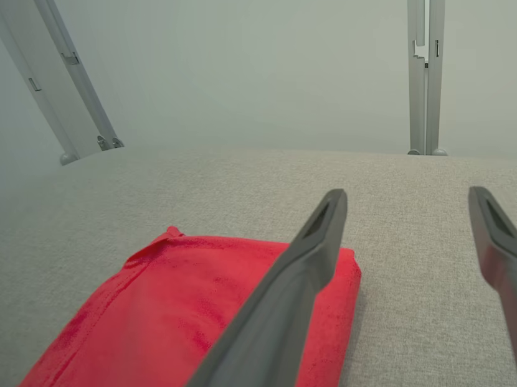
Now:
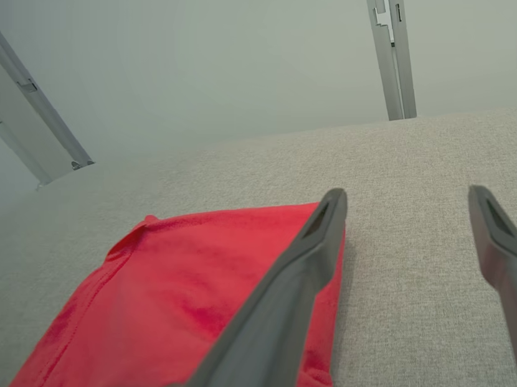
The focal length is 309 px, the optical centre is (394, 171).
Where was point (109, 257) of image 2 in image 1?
[128, 264]
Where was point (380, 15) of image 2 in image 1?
[418, 48]
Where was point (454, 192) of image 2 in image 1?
[470, 252]
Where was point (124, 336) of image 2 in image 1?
[136, 362]
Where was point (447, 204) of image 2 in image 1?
[462, 264]
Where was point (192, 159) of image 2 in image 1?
[216, 164]
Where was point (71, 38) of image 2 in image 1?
[120, 22]
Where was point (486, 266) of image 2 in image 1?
on the gripper
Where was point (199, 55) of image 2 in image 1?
[238, 57]
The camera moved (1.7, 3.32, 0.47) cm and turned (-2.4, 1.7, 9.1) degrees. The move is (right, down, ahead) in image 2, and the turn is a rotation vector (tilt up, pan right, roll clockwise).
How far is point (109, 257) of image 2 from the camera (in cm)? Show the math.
Match in image 1: (128, 264)
Lens distortion: too large to triangulate
Depth ~ 25.2 cm
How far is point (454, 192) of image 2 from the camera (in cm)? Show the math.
Match in image 1: (470, 252)
Lens distortion: small
Without the rotation = (470, 252) rotated by (2.4, -1.7, -9.1) degrees = (470, 226)
Disparity in y = 226 - 192 = 34 px
Pixels from centre = 226 - 171 = 55 px
Depth = (focal length * move down - pixels from centre * move ahead) / disparity = (309 * 3.32 - 55 * 0.47) / 34 = (1025.88 - 25.85) / 34 = 1000.03 / 34 = 29.4 cm
